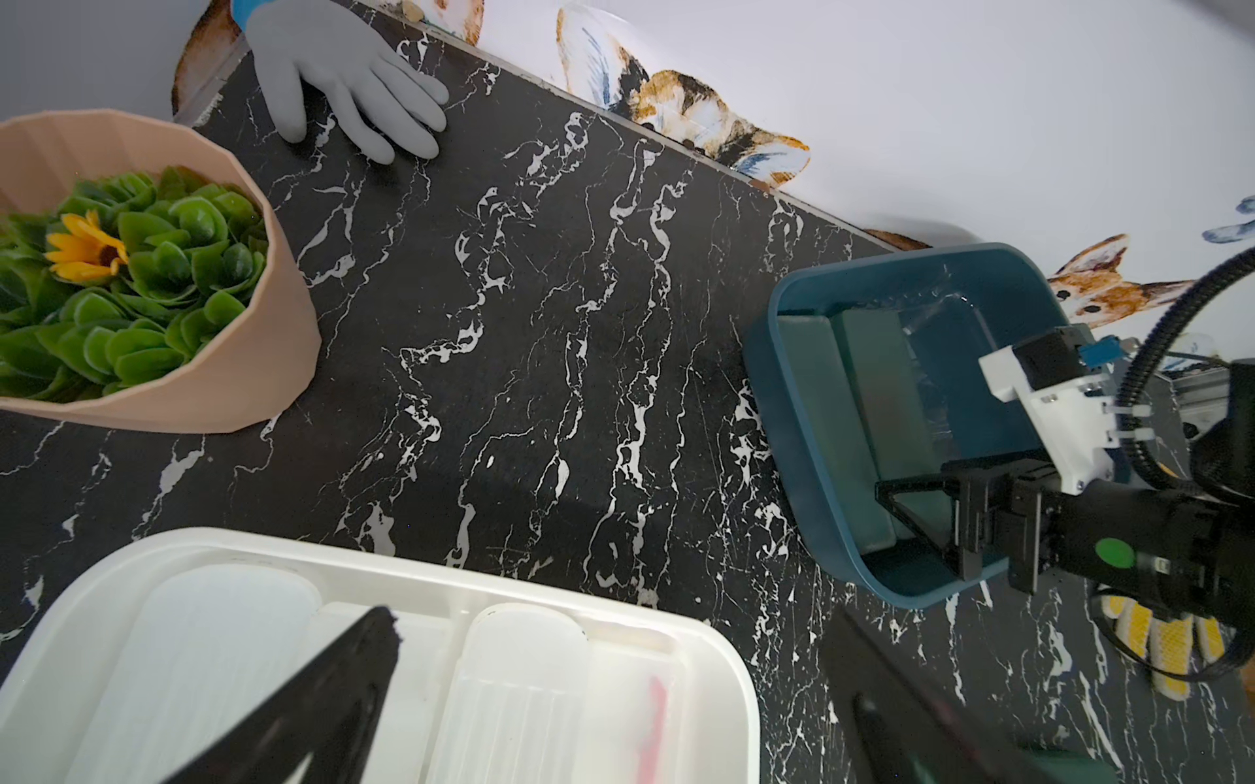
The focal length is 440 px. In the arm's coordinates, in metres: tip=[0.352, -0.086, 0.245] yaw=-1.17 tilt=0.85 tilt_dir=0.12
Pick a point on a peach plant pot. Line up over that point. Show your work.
Peach plant pot: pixel (246, 377)
Going straight down, the gripper lands at: (526, 579)
Offset right in the picture ≈ -0.149 m
Offset up in the picture ≈ 0.094 m
Picture right, in the arm's axes = (cos(yaw), sin(yaw)) = (cos(-1.17), sin(-1.17)) = (0.390, -0.921)
Picture up, in the arm's axes = (-sin(yaw), cos(yaw)) = (0.921, 0.390)
Move = offset right * picture right + offset up * picture up = -0.149 * (0.390, -0.921) + 0.094 * (0.921, 0.390) = (0.028, 0.174) m
New position = tip + move = (0.352, -0.086) + (0.028, 0.174) = (0.380, 0.088) m
Length of the move = sqrt(0.028^2 + 0.174^2) = 0.176 m
Lined up already (within 0.02 m)? 0.176 >= 0.02, so no
